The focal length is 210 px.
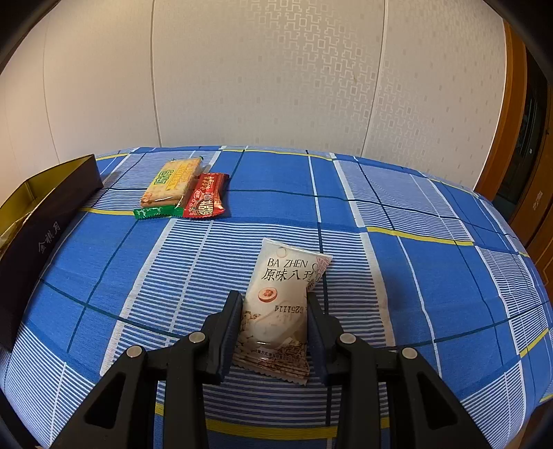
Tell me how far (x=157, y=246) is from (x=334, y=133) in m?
0.322

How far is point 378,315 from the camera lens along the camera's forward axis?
11.9 centimetres

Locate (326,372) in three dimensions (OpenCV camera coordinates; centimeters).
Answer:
(1.9, 4.6, 6.4)

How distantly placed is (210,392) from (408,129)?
450 mm

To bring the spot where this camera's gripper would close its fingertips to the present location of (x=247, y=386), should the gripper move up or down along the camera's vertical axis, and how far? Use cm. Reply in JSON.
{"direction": "down", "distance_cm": 3.6}

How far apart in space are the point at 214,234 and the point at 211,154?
6.66 inches

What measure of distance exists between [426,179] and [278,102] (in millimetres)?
275

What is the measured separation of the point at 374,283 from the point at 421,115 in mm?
355

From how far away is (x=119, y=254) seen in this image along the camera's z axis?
14.5 centimetres

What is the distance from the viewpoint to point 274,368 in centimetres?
9.4

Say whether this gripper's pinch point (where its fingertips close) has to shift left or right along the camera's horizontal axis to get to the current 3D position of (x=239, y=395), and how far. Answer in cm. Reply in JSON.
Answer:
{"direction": "left", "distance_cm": 1.7}

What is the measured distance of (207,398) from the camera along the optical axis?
0.082 metres

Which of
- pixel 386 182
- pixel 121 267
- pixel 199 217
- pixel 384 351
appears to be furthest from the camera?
pixel 386 182

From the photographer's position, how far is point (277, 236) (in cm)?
16.7

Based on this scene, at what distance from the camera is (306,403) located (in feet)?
0.269

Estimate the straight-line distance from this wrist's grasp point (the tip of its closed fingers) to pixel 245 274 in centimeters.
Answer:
2.7

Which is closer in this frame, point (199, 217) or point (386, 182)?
point (199, 217)

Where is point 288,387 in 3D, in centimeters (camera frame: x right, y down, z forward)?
(0.8, 7.3, 8.9)

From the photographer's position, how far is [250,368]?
95mm

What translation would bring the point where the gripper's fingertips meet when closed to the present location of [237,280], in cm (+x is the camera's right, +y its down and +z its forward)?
(-2.4, -1.1, 0.7)

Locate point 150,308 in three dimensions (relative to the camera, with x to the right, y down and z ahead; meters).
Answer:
(-0.078, 0.043, 0.116)

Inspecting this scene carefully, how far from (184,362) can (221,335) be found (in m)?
0.020

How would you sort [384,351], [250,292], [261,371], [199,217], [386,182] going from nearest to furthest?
[384,351] → [261,371] → [250,292] → [199,217] → [386,182]

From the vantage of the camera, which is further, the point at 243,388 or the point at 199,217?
the point at 199,217

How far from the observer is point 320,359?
72 mm

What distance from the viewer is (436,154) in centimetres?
31.2

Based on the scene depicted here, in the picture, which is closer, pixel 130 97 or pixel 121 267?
pixel 121 267
